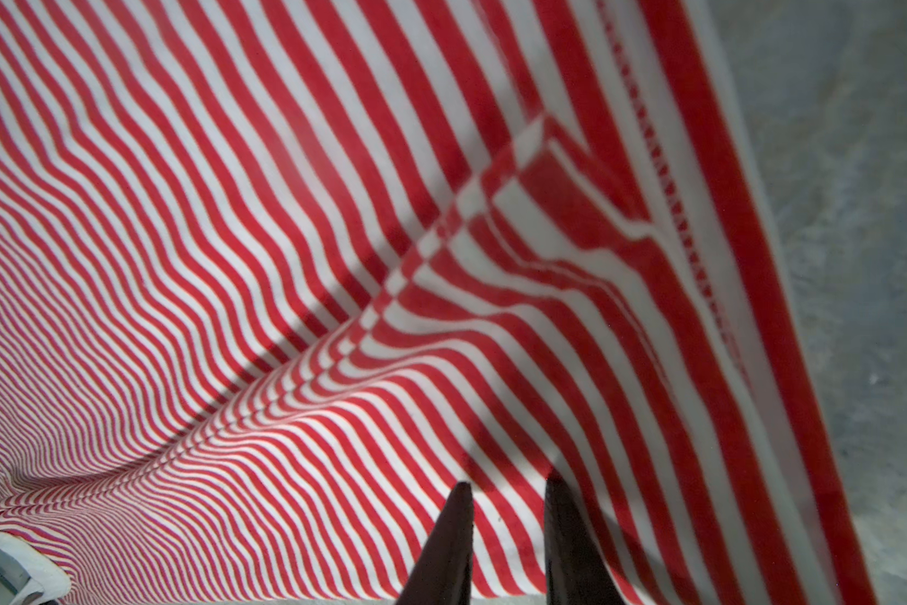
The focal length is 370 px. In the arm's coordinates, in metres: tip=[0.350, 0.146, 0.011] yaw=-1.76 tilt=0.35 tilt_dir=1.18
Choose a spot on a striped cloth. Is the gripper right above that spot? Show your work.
Striped cloth: at (369, 243)
Going straight down, the gripper lands at: (505, 483)
Gap right in the picture ≈ -0.035 m
Gap up in the picture ≈ 0.059 m
Picture right, in the arm's axes = (cos(yaw), sin(yaw)) = (cos(-1.76), sin(-1.76)) = (-0.188, -0.982)
Picture up, in the arm's axes = (-sin(yaw), cos(yaw)) = (0.982, -0.188)
Move = gap right × picture right + gap up × picture up = -0.035 × (-0.188, -0.982) + 0.059 × (0.982, -0.188) = (0.065, 0.023) m
Goal = tip + move = (0.350, 0.146) + (0.065, 0.023) = (0.415, 0.169) m
Length of the move = √(0.065² + 0.023²) = 0.069 m
Lined up (within 0.02 m)? 0.069 ≥ 0.02, so no
